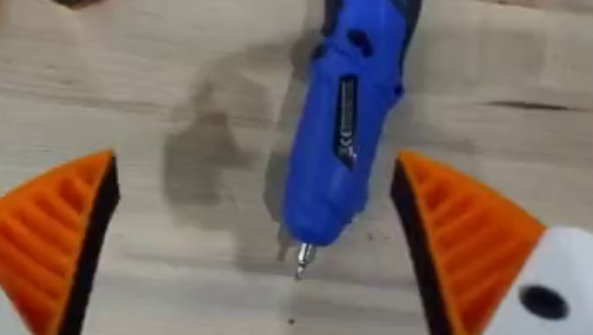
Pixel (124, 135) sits three hundred sixty-three millimetres from the camera.
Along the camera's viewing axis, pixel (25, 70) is three hundred fifty-two millimetres out.
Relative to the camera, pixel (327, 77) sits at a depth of three hundred thirty-two millimetres.
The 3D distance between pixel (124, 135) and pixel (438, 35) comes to two hundred one millimetres.
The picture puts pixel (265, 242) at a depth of three hundred eighty-two millimetres.
